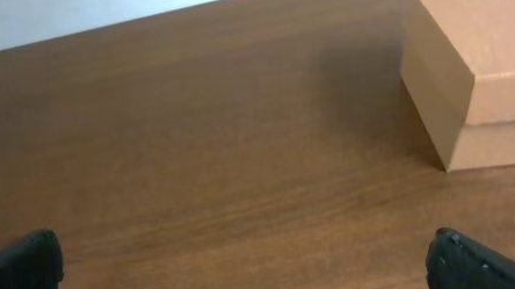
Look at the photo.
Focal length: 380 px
> What about the cardboard @ (510, 60), within 50cm of the jaw tips?
yes
